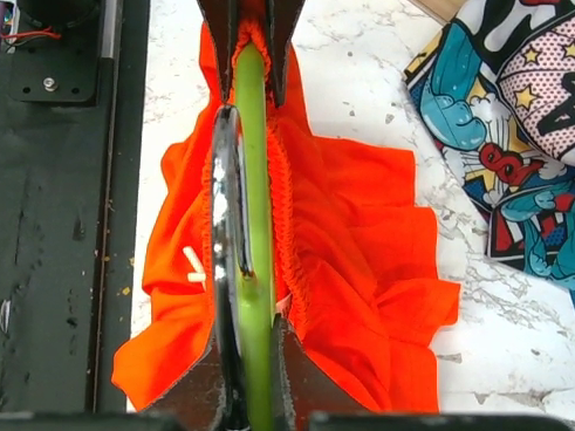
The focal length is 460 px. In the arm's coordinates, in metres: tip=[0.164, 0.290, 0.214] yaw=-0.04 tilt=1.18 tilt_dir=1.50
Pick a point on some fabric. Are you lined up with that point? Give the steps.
Fabric: at (527, 90)
Where the gripper would land if it went straight down: (260, 331)
Error right in the image ≈ 0.221 m
Error up in the image ≈ 0.217 m
Image right, in the arm's axes = (cos(yaw), sin(yaw)) = (cos(-0.04), sin(-0.04)) = (0.999, -0.040)
Image up, in the arm's axes = (-sin(yaw), cos(yaw)) = (0.040, 0.999)
Move = error right × image right + error up × image up = 0.221 × (0.999, -0.040) + 0.217 × (0.040, 0.999) = (0.229, 0.208) m
New position = tip + move = (0.164, 0.290) + (0.229, 0.208) = (0.393, 0.498) m
Length of the move = √(0.229² + 0.208²) = 0.309 m
Lined up (within 0.02 m)? 0.309 ≥ 0.02, so no
